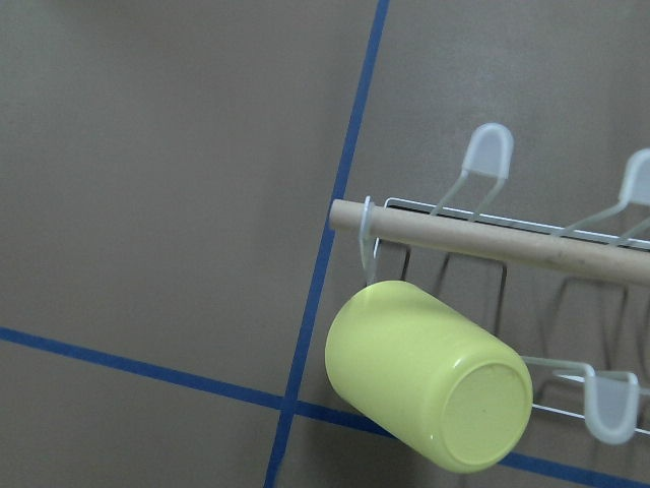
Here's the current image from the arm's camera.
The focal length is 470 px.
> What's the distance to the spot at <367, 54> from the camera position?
414 mm
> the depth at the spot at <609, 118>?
373 mm
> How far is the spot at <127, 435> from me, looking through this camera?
359 mm
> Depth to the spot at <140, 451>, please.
355 mm
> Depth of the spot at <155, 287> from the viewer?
385 mm
